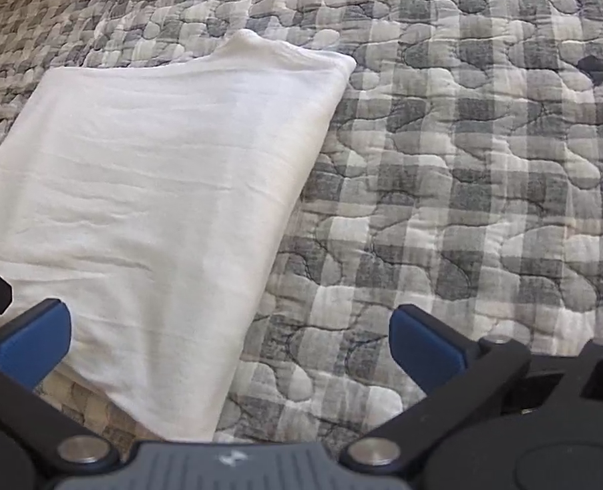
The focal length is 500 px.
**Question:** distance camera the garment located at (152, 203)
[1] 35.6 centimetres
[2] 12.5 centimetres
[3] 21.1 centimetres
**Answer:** [3]

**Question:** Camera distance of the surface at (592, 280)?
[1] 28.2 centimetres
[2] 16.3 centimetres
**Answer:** [2]

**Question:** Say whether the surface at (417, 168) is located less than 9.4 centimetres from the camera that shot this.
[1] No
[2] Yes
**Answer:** [1]

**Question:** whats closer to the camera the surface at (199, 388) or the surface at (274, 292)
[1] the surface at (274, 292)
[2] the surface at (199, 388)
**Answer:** [2]

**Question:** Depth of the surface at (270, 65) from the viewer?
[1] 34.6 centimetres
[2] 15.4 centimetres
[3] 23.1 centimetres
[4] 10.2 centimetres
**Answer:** [3]

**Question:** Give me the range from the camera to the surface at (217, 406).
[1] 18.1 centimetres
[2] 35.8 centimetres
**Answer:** [1]

